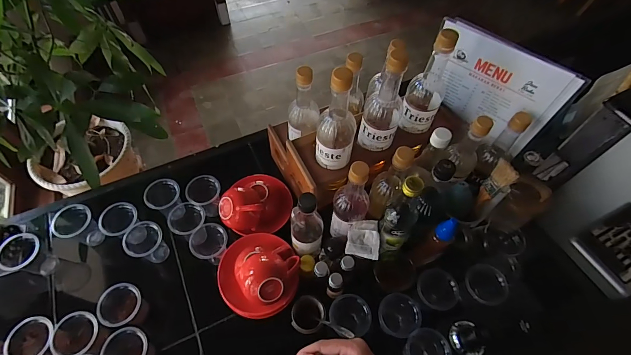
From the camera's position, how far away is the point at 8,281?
2.631 ft

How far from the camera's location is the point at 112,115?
2.556ft

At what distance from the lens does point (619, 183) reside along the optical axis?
575mm

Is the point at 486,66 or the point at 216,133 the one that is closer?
the point at 486,66

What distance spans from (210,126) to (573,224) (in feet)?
5.697

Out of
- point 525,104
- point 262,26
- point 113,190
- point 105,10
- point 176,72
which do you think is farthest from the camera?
point 262,26

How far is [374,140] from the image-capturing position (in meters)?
0.600

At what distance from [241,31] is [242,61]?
1.045ft

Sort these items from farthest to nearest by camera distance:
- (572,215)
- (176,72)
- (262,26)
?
(262,26)
(176,72)
(572,215)

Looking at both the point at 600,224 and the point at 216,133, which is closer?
the point at 600,224

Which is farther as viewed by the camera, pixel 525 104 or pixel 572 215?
pixel 572 215

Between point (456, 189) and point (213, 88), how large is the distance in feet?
6.042

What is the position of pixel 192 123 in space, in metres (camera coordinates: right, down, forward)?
(-0.742, -0.321, 1.949)

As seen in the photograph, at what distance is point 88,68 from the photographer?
3.225ft

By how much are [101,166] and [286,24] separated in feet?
5.856

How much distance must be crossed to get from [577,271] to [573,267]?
10 millimetres

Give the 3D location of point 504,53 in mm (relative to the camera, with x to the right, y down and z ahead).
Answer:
(303, -199, 537)

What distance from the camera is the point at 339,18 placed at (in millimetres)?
2407

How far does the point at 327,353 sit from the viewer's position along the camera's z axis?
1.365ft

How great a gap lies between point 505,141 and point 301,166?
14.77 inches

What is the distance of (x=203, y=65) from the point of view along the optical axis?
2202 millimetres

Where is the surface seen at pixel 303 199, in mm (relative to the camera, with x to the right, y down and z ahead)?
(-20, 35, 533)

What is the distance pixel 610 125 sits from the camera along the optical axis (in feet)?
1.816
